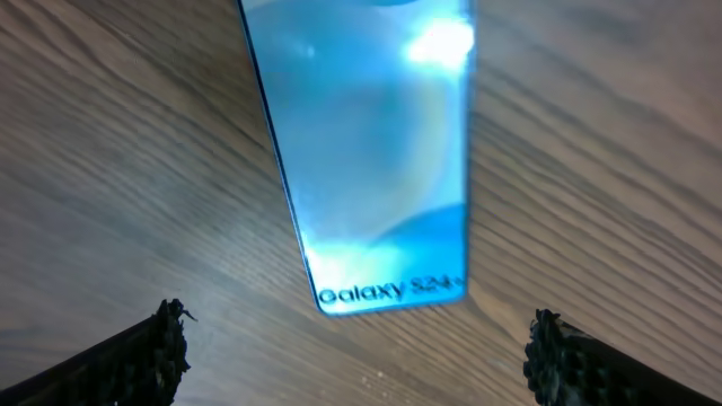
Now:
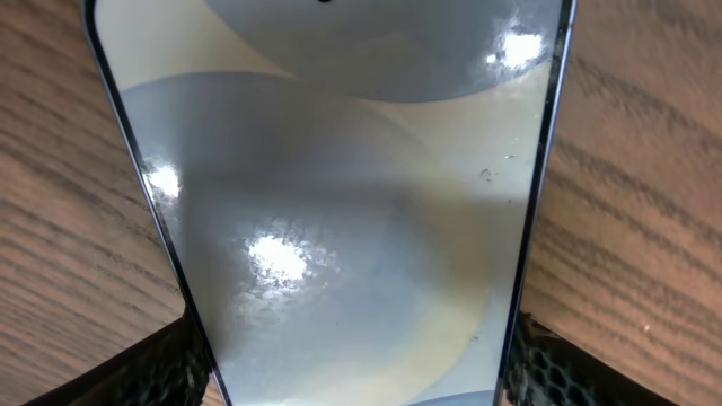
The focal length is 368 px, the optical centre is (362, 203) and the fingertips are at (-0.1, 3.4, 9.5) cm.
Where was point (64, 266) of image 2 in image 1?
[170, 135]
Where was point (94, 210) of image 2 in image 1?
[192, 98]
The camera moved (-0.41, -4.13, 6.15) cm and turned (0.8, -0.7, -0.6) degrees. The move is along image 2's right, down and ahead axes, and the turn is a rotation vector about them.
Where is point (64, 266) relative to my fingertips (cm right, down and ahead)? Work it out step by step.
Match in image 1: (170, 135)
Lens distortion: small
Without the rotation = (170, 135) rotated by (-0.8, 0.7, 0.6) degrees = (177, 139)
Disparity in y = 139 − 266 = -127 px
Pixels from centre = 139 − 203 = -64 px
Depth = (focal length × move down − pixels from centre × move ahead) ÷ disparity = (368 × (-4.13) − (-64) × 6.15) ÷ (-127) = (-1519.84 − (-393.6)) ÷ (-127) = -1126.24 ÷ (-127) = 8.9 cm
Right of the camera = (x − centre x) × depth ÷ focal length = (64 − 362) × 8.9 ÷ 368 = -7.2 cm
Down from the camera = (y − centre y) × depth ÷ focal length = (266 − 203) × 8.9 ÷ 368 = 1.5 cm
From the fingertips = (right, down, depth) − fingertips = (-7.2, 1.5, 8.9) − (-0.1, 3.4, 9.5) = (-7.1, -1.9, -0.6) cm
Would closing now pinch that exact spot? no
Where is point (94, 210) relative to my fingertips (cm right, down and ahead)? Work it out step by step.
Match in image 1: (192, 98)
Lens distortion: small
Without the rotation = (192, 98) rotated by (-0.8, 0.7, 0.6) degrees = (199, 102)
Disparity in y = 102 − 210 = -108 px
Pixels from centre = 102 − 203 = -101 px
Depth = (focal length × move down − pixels from centre × move ahead) ÷ disparity = (368 × (-4.13) − (-101) × 6.15) ÷ (-108) = (-1519.84 − (-621.15)) ÷ (-108) = -898.69 ÷ (-108) = 8.3 cm
Right of the camera = (x − centre x) × depth ÷ focal length = (94 − 362) × 8.3 ÷ 368 = -6.0 cm
Down from the camera = (y − centre y) × depth ÷ focal length = (210 − 203) × 8.3 ÷ 368 = 0.2 cm
From the fingertips = (right, down, depth) − fingertips = (-6.0, 0.2, 8.3) − (-0.1, 3.4, 9.5) = (-5.9, -3.2, -1.2) cm
Would closing now pinch that exact spot? no
